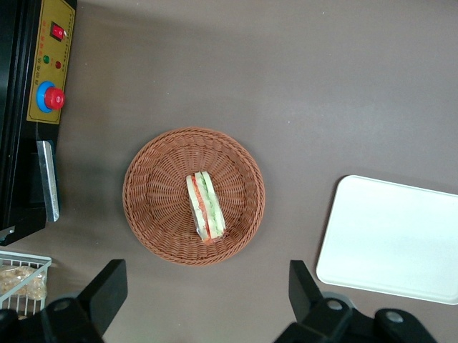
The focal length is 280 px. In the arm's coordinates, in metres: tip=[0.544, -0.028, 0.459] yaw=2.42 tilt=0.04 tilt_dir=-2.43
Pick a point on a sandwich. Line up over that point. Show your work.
Sandwich: pixel (205, 207)
Where the gripper would land: (223, 174)
Gap right in the picture: about -0.033 m
Gap up in the picture: about -0.055 m
Picture right, in the arm's axes = (cos(yaw), sin(yaw)) = (cos(2.42), sin(2.42)) = (-0.751, 0.661)
Picture up, in the arm's axes = (-sin(yaw), cos(yaw)) = (-0.661, -0.751)
Move = gap right * picture right + gap up * picture up = -0.033 * (-0.751, 0.661) + (-0.055) * (-0.661, -0.751) = (0.061, 0.019) m
Goal = tip + move = (0.544, -0.028) + (0.061, 0.019) = (0.605, -0.009) m
Distance to move = sqrt(0.061^2 + 0.019^2) = 0.064 m
Lined up before moving (within 0.02 m)? 0.064 >= 0.02, so no
